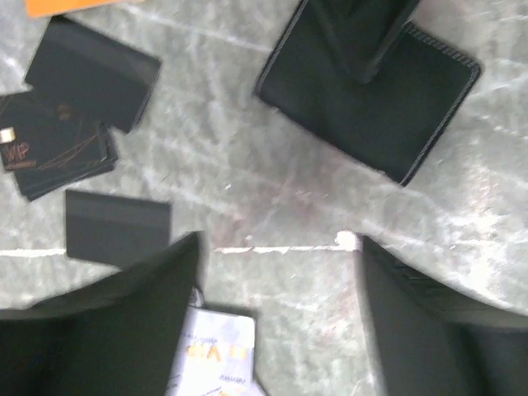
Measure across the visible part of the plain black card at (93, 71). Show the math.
Physical size ~ 5.0 cm
Edges: (78, 106), (109, 38)
Size in pixels = sqrt((109 - 78)**2 + (106 - 38)**2) = 75 px
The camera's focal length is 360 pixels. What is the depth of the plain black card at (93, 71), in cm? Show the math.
Distance from the camera = focal length * physical size / size in pixels = 360 * 5.0 / 75 = 24.0 cm
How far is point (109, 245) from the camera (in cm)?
25.9
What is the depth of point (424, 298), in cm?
8.2
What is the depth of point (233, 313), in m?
0.251
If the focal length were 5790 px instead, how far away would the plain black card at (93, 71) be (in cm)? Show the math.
Distance from the camera = focal length * physical size / size in pixels = 5790 * 5.0 / 75 = 386.0 cm
